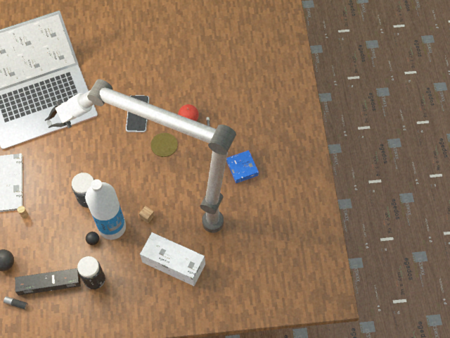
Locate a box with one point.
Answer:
[242, 166]

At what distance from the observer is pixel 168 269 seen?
2.324m

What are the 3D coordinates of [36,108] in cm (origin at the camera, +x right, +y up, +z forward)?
(-64.0, 20.7, 262.9)

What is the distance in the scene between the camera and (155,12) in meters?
2.821

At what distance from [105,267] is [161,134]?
0.492 m

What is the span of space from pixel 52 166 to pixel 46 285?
0.422m

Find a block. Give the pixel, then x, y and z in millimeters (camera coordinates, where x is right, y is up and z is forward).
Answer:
[146,214], at (-246, -142, 2427)

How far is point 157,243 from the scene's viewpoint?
2.338m

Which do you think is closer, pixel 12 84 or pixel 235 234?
pixel 235 234

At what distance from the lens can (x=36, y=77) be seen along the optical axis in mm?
2681

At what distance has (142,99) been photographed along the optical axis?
8.678 ft

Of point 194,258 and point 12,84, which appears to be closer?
point 194,258

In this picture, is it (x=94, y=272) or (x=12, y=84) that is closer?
(x=94, y=272)

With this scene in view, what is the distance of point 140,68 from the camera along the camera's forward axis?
271.2 centimetres

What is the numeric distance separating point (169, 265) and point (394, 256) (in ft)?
4.445

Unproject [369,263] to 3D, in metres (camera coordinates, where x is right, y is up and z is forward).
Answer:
(0.618, -0.405, 3.308)

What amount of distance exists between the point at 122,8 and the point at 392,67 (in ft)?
4.946

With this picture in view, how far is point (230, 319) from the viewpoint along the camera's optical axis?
2308 millimetres

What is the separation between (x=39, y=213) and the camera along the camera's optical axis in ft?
8.099
